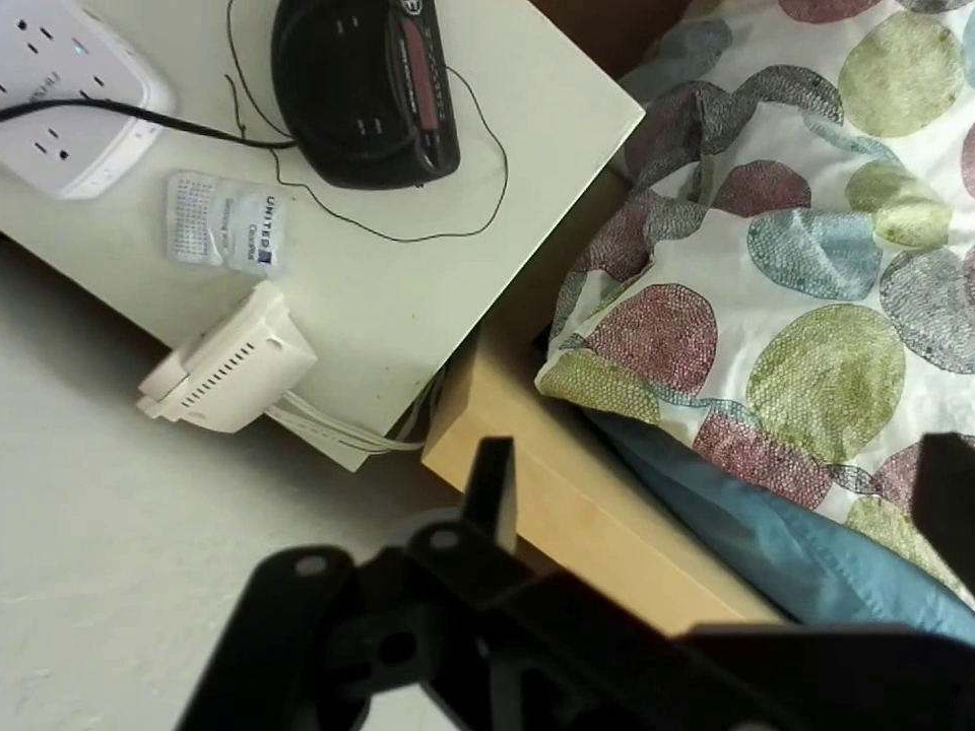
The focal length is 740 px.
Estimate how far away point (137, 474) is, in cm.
46.7
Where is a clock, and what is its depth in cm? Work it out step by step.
Pixel: (362, 96)
Endpoints: (275, 94), (450, 94)
Size in the image = 450 - 275 = 175 px
Real size: about 11.0 cm
Distance = focal length * real size / size in the image = 740 * 11.0 / 175 = 46.5 cm
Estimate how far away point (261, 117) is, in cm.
51.5
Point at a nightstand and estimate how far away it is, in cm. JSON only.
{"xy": [382, 306], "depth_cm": 54.9}
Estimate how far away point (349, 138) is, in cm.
47.9
